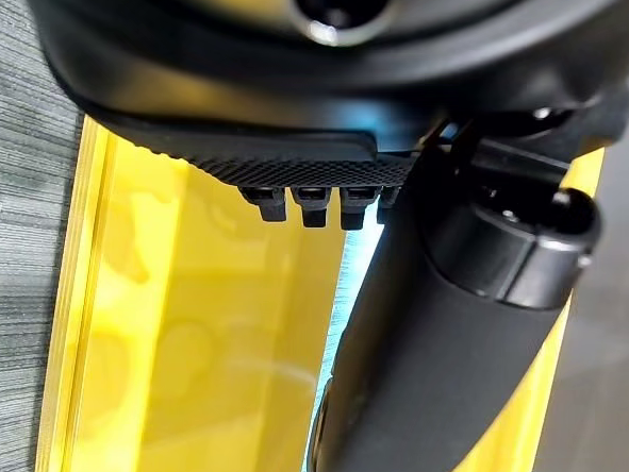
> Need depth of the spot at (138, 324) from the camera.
The spot at (138, 324) sits about 38.1 centimetres away.
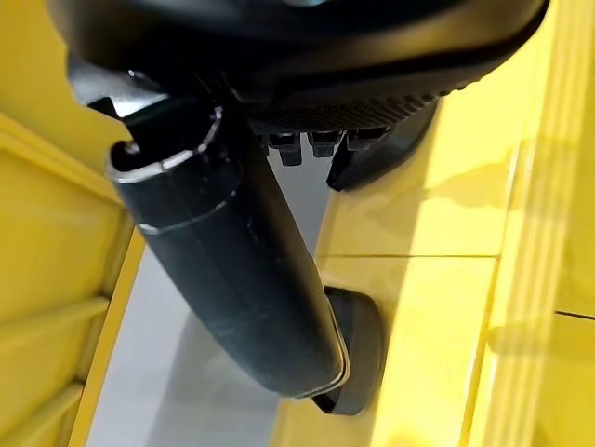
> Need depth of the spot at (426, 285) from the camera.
The spot at (426, 285) sits about 27.2 centimetres away.
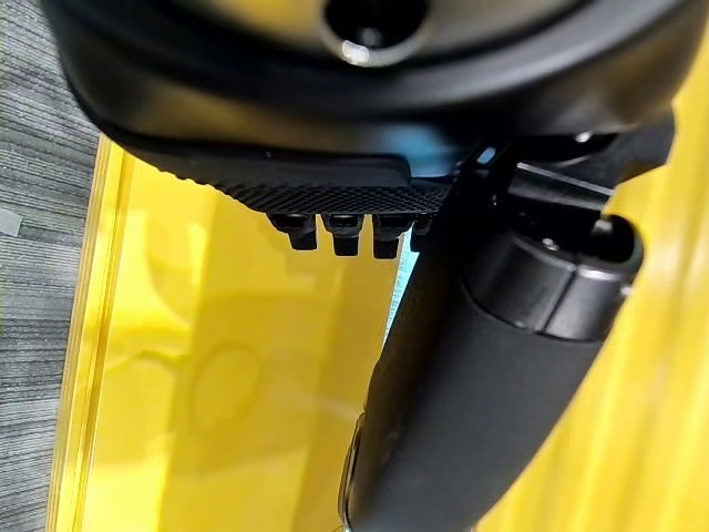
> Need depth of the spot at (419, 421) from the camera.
The spot at (419, 421) sits about 7.0 centimetres away.
